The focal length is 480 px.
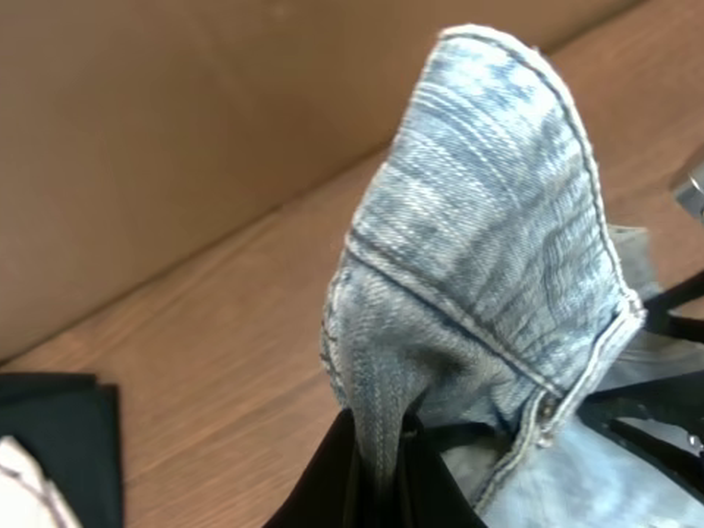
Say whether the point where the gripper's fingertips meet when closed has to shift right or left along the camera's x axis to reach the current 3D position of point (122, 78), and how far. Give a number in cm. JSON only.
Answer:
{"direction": "left", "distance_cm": 12.4}

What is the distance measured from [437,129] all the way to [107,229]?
13.73 inches

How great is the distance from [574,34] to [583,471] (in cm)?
39.7

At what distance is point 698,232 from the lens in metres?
0.372

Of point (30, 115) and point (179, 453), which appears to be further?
point (179, 453)

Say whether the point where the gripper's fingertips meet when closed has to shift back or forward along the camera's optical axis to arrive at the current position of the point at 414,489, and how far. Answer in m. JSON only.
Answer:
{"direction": "back", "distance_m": 0.032}

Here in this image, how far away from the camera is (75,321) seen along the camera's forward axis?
488mm

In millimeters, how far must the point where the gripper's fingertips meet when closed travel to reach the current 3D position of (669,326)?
219

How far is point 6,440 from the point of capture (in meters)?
0.431

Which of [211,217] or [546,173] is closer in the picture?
[546,173]

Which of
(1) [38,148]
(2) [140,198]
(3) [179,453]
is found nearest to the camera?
(1) [38,148]

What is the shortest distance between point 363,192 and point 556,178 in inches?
14.45

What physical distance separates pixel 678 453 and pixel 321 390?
0.906 ft

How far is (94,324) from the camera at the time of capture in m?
0.484

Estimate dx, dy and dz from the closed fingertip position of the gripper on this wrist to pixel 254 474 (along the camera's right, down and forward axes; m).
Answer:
(-0.085, 0.142, 0.306)

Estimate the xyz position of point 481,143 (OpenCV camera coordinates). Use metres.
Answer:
(0.024, -0.022, 0.087)

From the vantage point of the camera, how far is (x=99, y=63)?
0.790ft

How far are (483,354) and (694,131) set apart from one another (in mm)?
424

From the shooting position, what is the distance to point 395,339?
0.295 feet

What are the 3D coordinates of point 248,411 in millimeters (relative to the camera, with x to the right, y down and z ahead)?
(-89, 128, 419)

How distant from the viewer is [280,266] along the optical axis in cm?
45.4

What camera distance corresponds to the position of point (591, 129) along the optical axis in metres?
0.421

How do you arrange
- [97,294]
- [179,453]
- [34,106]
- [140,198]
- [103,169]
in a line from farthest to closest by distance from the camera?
1. [97,294]
2. [179,453]
3. [140,198]
4. [103,169]
5. [34,106]

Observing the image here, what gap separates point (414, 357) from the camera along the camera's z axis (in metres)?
0.093

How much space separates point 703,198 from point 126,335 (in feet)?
1.547

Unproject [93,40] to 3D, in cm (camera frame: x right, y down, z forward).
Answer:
(-12.1, -10.5, 22.9)

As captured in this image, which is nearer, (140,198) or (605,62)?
(140,198)
